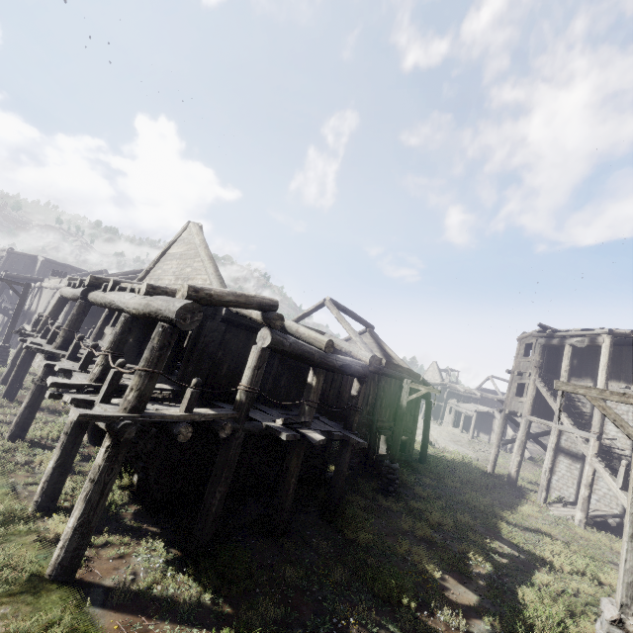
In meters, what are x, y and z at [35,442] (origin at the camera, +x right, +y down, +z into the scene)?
(-8.66, 3.88, 9.74)

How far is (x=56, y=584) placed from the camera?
5008 millimetres

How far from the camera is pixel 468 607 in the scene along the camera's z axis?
7.27 meters

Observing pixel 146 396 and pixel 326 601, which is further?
pixel 326 601

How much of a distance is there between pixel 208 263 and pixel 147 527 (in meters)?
7.66

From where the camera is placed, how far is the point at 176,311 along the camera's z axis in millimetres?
5973

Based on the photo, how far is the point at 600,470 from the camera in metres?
15.0

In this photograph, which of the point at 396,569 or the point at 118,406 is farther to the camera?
the point at 396,569

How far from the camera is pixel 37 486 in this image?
7.65 m

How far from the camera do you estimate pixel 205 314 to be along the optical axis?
383 inches

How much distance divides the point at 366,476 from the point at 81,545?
12.0 m

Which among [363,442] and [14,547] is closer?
[14,547]

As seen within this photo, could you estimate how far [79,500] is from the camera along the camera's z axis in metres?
5.35

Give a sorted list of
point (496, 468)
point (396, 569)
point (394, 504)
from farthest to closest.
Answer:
1. point (496, 468)
2. point (394, 504)
3. point (396, 569)

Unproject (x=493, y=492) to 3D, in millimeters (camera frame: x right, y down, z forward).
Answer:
(9788, 9733, 17547)

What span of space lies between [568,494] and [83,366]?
982 inches

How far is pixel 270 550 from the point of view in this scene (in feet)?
24.8

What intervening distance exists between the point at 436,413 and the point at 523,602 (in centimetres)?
4033

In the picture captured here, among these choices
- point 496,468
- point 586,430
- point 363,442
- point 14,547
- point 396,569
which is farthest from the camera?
point 496,468

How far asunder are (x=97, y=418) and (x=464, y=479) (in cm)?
1965

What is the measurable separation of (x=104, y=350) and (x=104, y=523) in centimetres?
380

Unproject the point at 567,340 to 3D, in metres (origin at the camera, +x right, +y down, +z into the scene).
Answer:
(14.93, 1.44, 18.84)

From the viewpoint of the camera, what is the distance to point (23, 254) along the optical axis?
3316 centimetres
